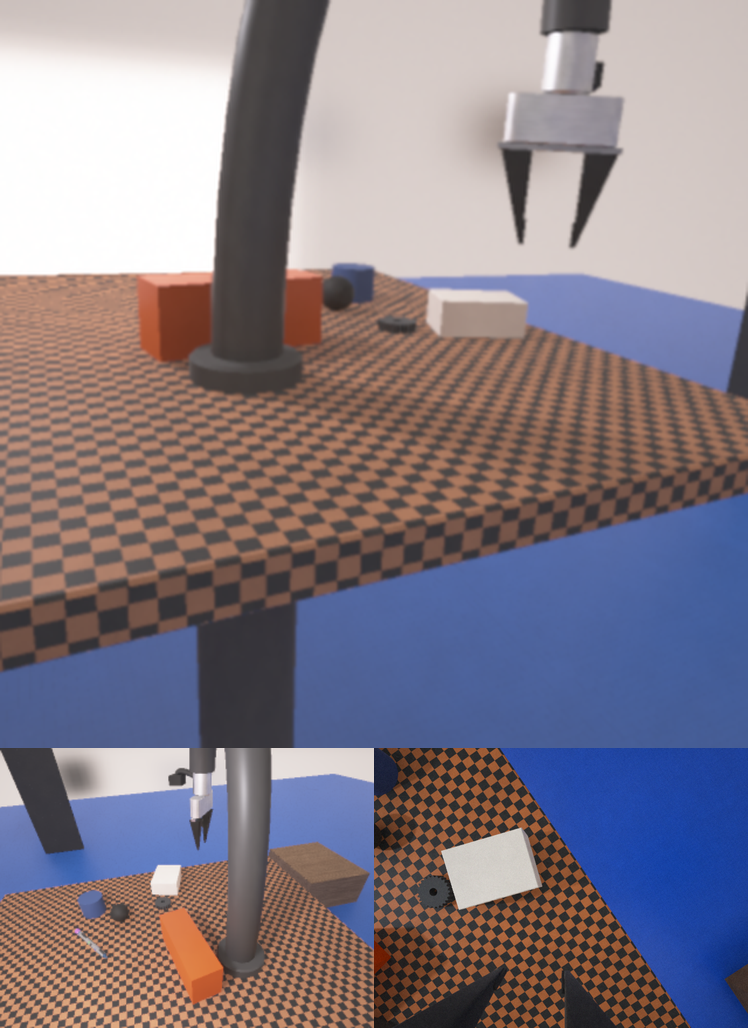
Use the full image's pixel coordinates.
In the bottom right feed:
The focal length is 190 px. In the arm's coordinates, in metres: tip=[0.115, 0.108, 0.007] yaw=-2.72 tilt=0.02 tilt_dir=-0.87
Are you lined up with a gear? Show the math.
Gear: at (429, 891)
Spot straight below the gripper: (546, 933)
Offset right in the picture ≈ -0.150 m
Offset up in the picture ≈ 0.049 m
Picture right, in the arm's axes = (cos(yaw), sin(yaw)) = (cos(-2.72), sin(-2.72)) = (-0.912, -0.409)
Picture up, in the arm's axes = (-sin(yaw), cos(yaw)) = (0.409, -0.912)
Move = offset right × picture right + offset up × picture up = -0.150 × (-0.912, -0.409) + 0.049 × (0.409, -0.912) = (0.157, 0.017) m
New position = tip + move = (0.115, 0.108) + (0.157, 0.017) = (0.272, 0.125) m
Length of the move = √(0.157² + 0.017²) = 0.158 m
Lined up (within 0.02 m)? 0.158 ≥ 0.02, so no
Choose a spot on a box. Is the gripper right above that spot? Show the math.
Box: at (491, 868)
Spot straight below the gripper: (546, 933)
Offset right in the picture ≈ -0.061 m
Offset up in the picture ≈ 0.081 m
Picture right, in the arm's axes = (cos(yaw), sin(yaw)) = (cos(-2.72), sin(-2.72)) = (-0.912, -0.409)
Picture up, in the arm's axes = (-sin(yaw), cos(yaw)) = (0.409, -0.912)
Move = offset right × picture right + offset up × picture up = -0.061 × (-0.912, -0.409) + 0.081 × (0.409, -0.912) = (0.089, -0.049) m
New position = tip + move = (0.115, 0.108) + (0.089, -0.049) = (0.204, 0.059) m
Length of the move = √(0.089² + (-0.049)²) = 0.102 m
Lined up (within 0.02 m)? 0.102 ≥ 0.02, so no
